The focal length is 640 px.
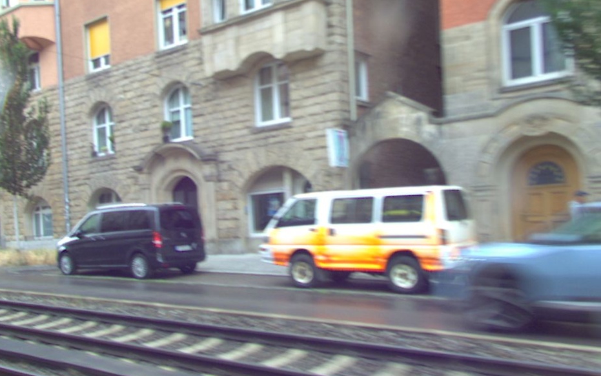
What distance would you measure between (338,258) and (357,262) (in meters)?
0.41

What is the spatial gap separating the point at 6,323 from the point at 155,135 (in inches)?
512

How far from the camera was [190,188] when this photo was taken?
73.1ft

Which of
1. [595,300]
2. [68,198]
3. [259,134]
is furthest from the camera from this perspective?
[68,198]

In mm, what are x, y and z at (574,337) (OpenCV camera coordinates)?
(3069, 1651, 7587)

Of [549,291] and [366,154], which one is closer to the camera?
[549,291]

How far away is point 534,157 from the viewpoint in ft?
52.5

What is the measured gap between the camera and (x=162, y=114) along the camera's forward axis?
74.1 feet

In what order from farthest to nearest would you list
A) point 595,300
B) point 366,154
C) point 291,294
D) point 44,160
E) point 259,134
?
point 44,160
point 259,134
point 366,154
point 291,294
point 595,300

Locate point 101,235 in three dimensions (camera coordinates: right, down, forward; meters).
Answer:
(-5.37, 1.24, 16.82)

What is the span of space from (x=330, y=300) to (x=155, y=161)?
11.5m

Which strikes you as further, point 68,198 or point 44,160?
point 68,198

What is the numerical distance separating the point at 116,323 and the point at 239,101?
1190 cm

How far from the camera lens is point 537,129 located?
15371 mm

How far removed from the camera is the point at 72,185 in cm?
2520

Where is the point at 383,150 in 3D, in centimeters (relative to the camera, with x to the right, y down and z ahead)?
(249, -108, 2020)

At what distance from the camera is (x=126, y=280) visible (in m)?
16.2

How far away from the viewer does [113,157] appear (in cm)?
2372

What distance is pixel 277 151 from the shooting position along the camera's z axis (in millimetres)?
19473

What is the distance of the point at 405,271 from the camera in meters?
12.2

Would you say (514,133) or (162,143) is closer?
(514,133)

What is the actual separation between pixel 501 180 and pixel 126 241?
9408 mm

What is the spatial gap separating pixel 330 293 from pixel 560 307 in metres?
5.63
